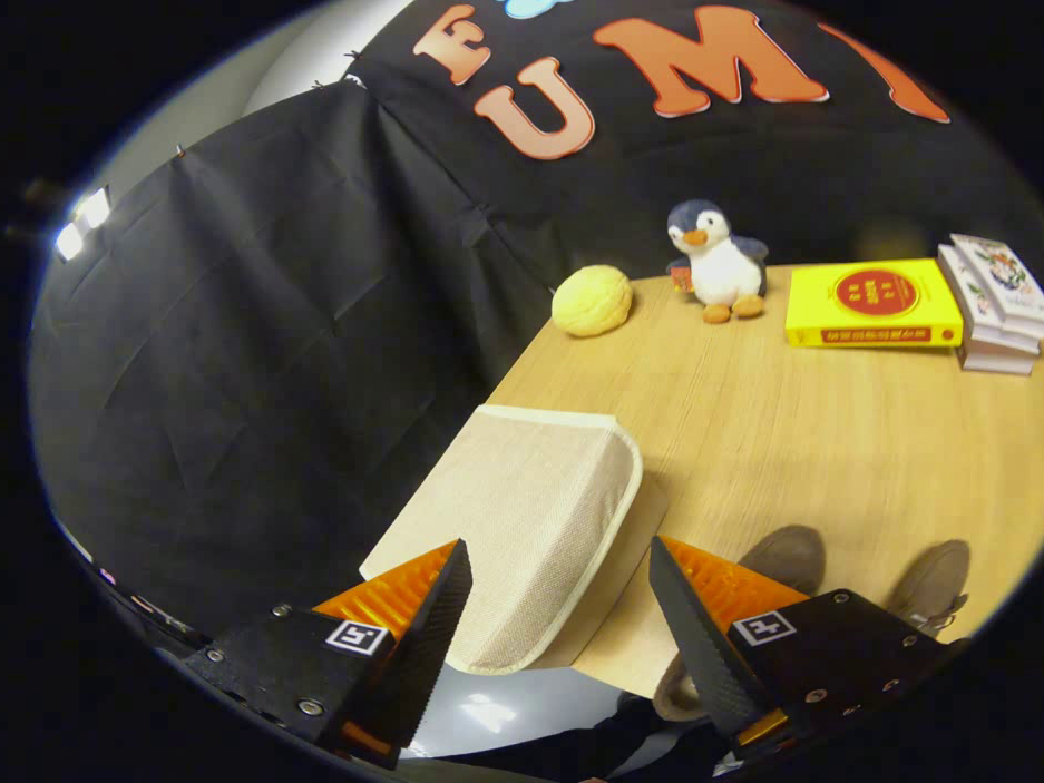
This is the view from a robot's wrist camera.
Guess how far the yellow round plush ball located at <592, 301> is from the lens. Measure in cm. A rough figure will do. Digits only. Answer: 65
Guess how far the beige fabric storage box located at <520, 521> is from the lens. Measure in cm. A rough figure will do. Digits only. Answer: 25
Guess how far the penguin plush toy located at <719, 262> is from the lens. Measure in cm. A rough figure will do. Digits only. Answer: 51
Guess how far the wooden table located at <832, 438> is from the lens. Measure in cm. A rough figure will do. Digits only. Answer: 32
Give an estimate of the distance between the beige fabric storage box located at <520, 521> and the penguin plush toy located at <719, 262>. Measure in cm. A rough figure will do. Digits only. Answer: 53
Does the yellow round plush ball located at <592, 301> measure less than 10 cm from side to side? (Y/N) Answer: N
